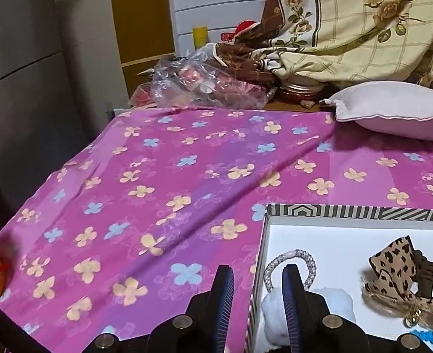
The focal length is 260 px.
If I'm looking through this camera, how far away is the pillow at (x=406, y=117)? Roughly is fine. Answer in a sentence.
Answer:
Looking through the camera, the pillow at (x=406, y=117) is about 37 centimetres away.
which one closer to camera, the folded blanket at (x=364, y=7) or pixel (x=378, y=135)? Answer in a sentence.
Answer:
Between the folded blanket at (x=364, y=7) and pixel (x=378, y=135), the one more in the foreground is pixel (x=378, y=135).
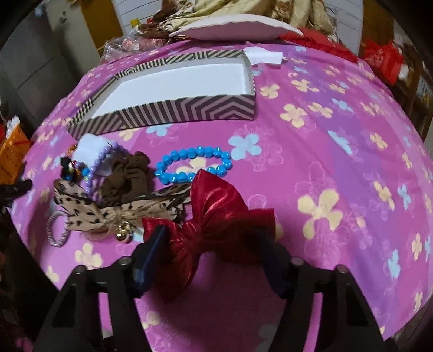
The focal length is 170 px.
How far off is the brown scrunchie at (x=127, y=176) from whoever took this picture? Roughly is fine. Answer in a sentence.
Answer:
In this image, the depth of the brown scrunchie at (x=127, y=176) is roughly 14 centimetres.
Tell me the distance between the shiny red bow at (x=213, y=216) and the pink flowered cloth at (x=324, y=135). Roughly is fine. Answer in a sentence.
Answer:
Taking depth into account, the shiny red bow at (x=213, y=216) and the pink flowered cloth at (x=324, y=135) are 17 centimetres apart.
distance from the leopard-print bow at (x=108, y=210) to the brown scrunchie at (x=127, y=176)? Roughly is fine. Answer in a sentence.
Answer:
A string stretched from the leopard-print bow at (x=108, y=210) to the brown scrunchie at (x=127, y=176) would measure 4 centimetres.
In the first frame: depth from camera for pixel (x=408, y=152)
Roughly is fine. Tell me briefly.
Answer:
Pixel (x=408, y=152) is at a depth of 43 centimetres.
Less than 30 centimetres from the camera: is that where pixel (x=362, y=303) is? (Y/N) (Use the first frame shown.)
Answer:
Y
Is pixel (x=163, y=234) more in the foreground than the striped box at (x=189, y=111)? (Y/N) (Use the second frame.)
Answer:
Y
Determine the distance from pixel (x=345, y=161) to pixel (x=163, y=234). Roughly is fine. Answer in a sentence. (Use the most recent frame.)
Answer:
Measured point to point, pixel (x=345, y=161) and pixel (x=163, y=234) are 20 centimetres apart.
